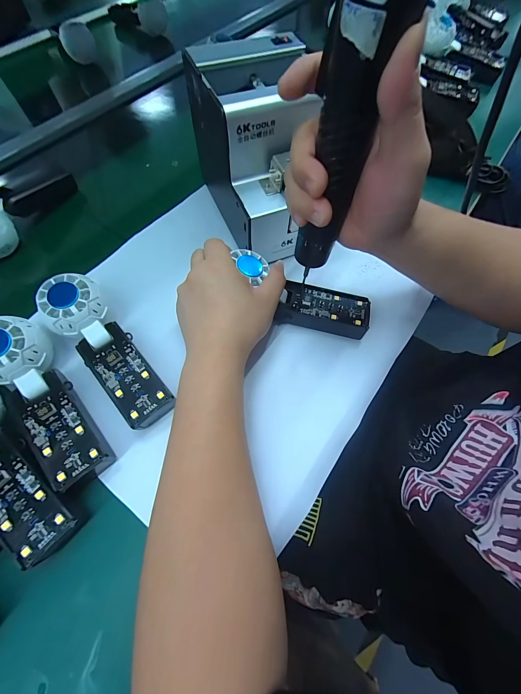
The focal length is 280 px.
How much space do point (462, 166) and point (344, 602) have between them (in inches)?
25.11

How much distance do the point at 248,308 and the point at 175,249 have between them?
0.637 ft

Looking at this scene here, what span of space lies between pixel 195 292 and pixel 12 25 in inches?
43.34

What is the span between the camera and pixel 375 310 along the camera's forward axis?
33.1cm

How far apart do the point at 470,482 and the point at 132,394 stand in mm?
314

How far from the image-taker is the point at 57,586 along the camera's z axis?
8.77 inches

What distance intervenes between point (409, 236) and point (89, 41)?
2.859 feet

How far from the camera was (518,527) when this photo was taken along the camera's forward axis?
18.9cm

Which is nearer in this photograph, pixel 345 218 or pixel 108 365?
pixel 345 218

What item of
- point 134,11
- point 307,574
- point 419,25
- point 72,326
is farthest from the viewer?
point 134,11

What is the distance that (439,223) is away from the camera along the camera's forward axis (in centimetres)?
22.9

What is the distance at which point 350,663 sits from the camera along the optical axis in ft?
1.618

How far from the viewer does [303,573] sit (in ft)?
1.183

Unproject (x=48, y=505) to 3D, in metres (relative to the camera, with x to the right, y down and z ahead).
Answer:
(-0.168, 0.126, 0.221)

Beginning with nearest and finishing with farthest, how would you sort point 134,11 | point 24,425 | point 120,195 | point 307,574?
point 24,425 → point 307,574 → point 134,11 → point 120,195

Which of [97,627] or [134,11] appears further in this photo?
[134,11]

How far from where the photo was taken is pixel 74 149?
42.58 inches

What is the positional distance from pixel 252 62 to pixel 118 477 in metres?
0.431

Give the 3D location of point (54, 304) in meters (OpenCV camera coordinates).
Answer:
(-0.194, -0.040, 0.263)

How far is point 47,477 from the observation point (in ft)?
0.748

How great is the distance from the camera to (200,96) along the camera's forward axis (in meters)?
0.283

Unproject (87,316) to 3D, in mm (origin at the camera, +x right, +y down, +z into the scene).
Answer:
(-168, -30, 272)

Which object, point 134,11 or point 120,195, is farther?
point 120,195
